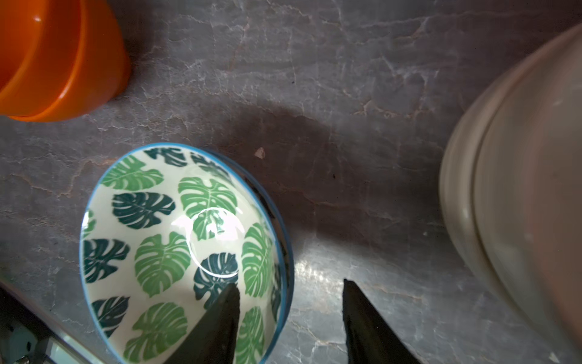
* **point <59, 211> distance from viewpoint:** 215 mm
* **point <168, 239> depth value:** 150 mm
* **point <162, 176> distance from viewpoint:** 124 mm
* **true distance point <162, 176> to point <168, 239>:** 52 mm
